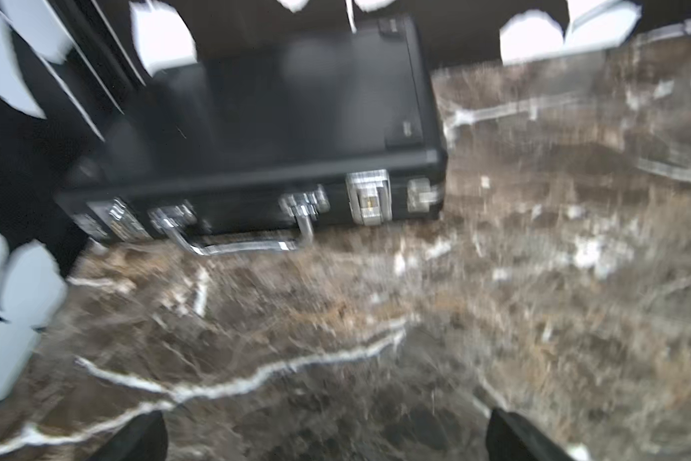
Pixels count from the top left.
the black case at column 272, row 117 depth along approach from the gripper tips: 21 centimeters
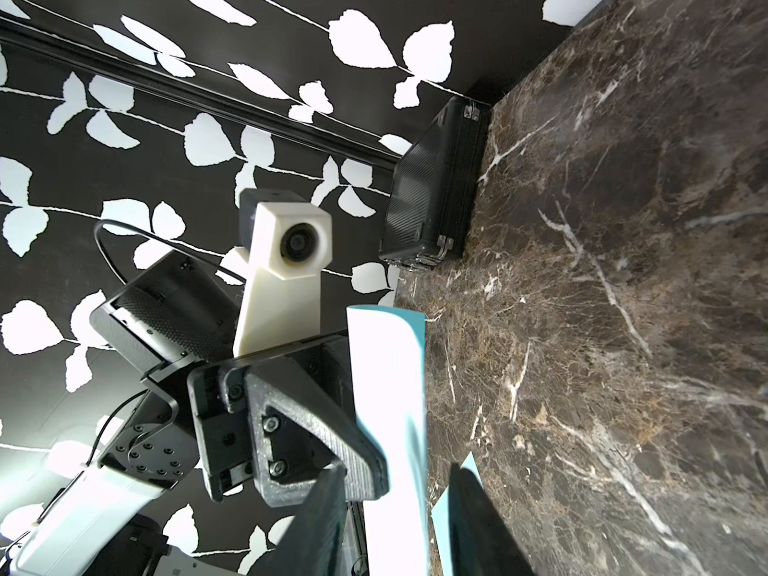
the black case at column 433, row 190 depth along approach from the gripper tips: 40 centimeters
